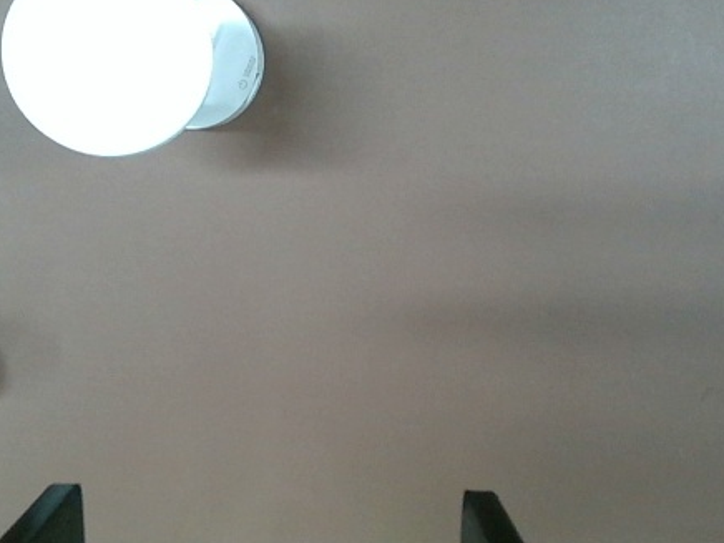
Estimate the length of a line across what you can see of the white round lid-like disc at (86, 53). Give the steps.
Actual size ≈ 11.4 cm
Endpoints: (2, 53), (211, 53)
Size in pixels = 211 - 2 = 209 px
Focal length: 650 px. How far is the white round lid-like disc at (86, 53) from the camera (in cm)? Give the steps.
Distance from the camera = focal length * actual size / size in pixels = 650 * 11.4 / 209 = 35.5 cm
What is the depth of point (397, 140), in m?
0.572
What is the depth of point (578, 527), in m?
0.659
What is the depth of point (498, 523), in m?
0.132
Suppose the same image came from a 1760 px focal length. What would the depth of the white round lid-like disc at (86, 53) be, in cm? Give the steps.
Distance from the camera = focal length * actual size / size in pixels = 1760 * 11.4 / 209 = 96.0 cm
